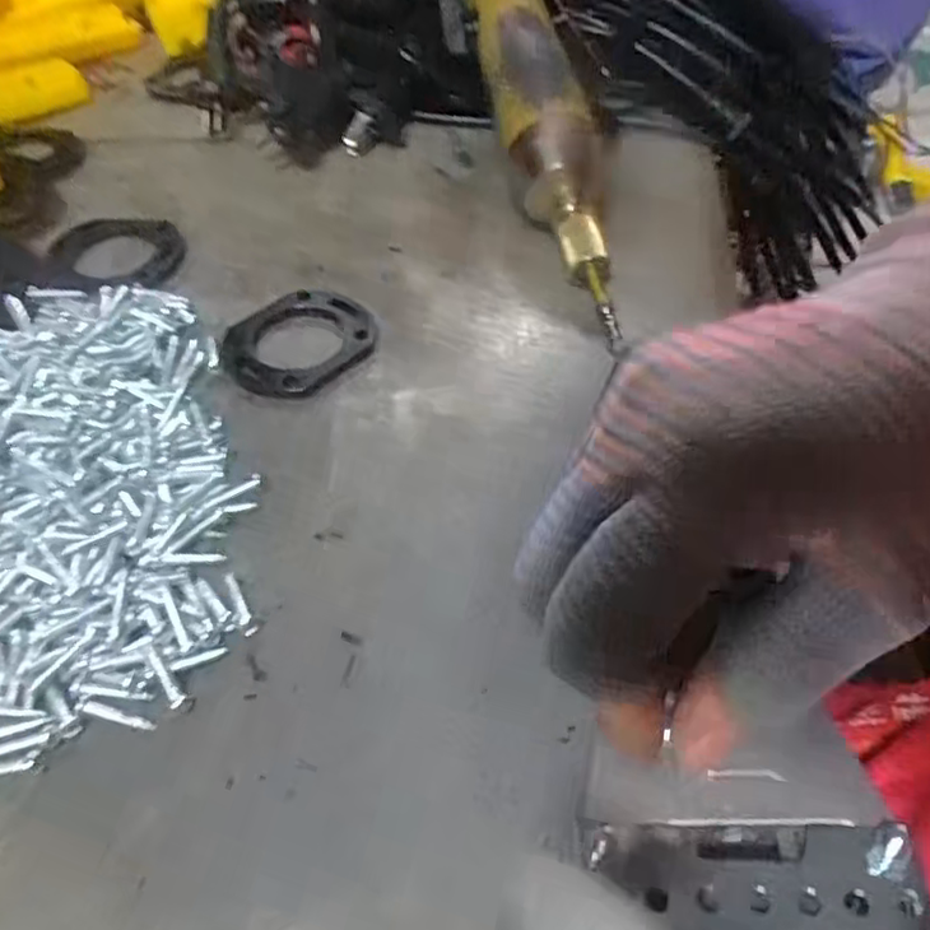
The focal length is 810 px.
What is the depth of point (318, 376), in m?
0.32
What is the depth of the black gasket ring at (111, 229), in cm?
35.3
